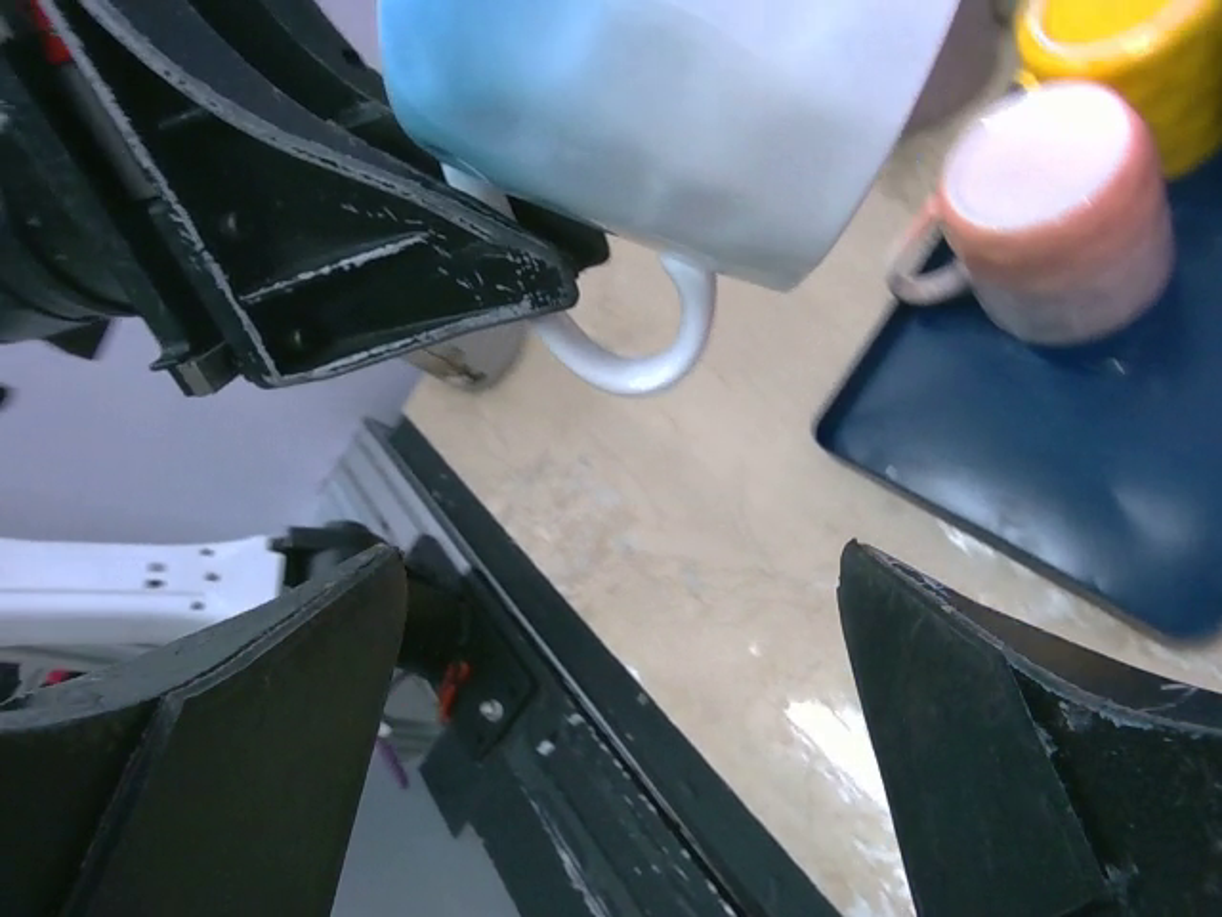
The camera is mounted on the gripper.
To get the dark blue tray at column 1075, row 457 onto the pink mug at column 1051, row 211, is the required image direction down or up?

up

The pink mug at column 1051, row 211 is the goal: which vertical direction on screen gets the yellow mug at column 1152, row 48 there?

down

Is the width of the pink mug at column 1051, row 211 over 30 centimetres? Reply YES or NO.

NO

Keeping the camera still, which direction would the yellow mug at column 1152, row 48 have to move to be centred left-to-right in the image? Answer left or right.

left

